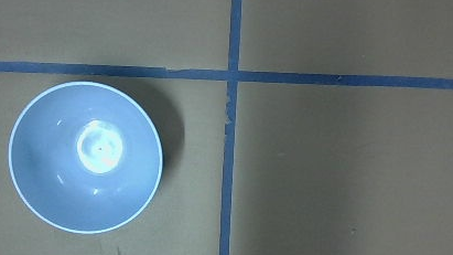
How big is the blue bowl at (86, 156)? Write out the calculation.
Real size: about 13.4 cm
Edge pixels: (9, 157), (161, 157)
Size in pixels = 161 - 9 = 152 px
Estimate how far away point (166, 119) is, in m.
0.499
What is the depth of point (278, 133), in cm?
49.5
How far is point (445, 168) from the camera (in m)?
0.492
